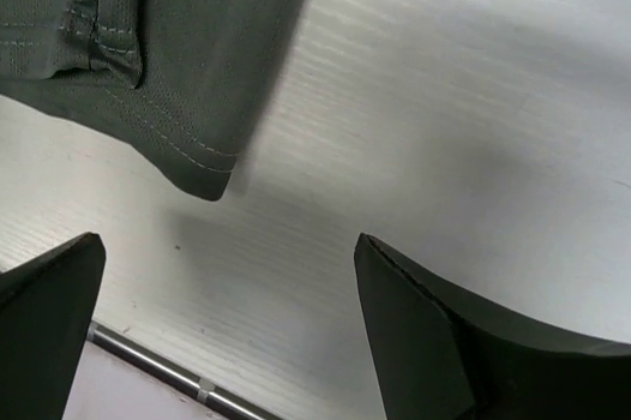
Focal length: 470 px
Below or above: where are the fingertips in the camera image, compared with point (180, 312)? above
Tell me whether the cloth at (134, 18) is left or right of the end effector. left
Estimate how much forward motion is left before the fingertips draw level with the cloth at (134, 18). 52 millimeters
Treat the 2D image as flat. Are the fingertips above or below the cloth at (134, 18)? below
